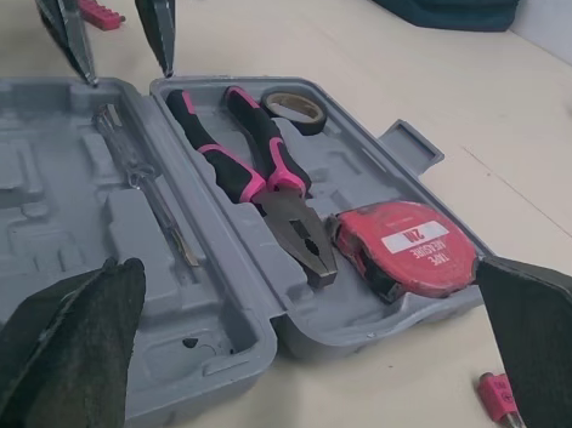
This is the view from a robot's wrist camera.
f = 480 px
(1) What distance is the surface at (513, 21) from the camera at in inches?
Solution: 28.6
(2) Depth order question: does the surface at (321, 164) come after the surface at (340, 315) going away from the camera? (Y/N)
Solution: Y
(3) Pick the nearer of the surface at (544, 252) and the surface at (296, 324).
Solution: surface at (296, 324)
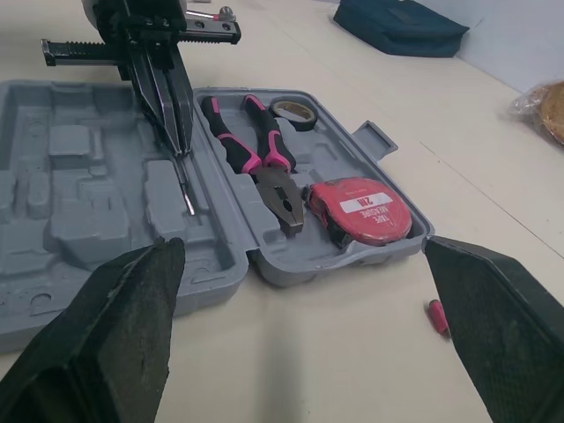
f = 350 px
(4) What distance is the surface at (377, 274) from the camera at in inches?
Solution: 8.3
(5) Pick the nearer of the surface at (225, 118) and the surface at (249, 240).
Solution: surface at (249, 240)
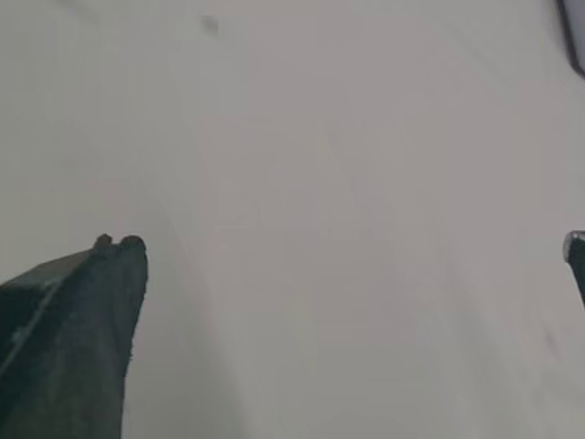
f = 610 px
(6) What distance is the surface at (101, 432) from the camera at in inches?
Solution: 3.1
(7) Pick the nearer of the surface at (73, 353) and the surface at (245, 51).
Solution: surface at (73, 353)
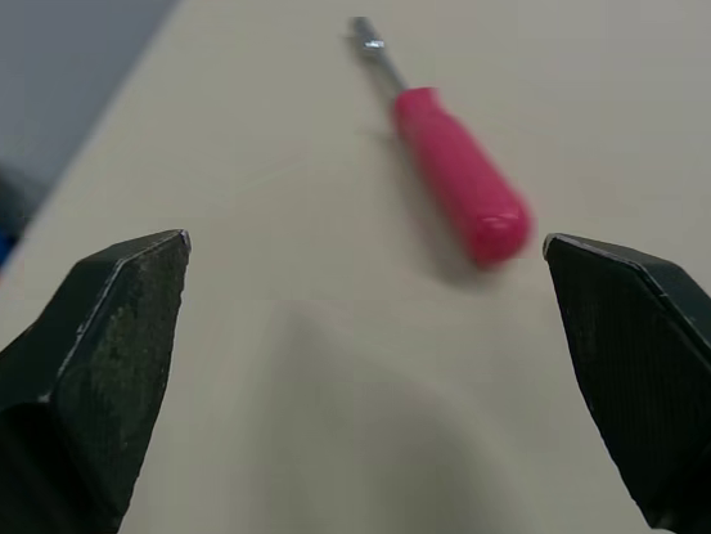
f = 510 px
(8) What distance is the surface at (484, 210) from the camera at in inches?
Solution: 6.4
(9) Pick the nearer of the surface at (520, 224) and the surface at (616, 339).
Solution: surface at (616, 339)
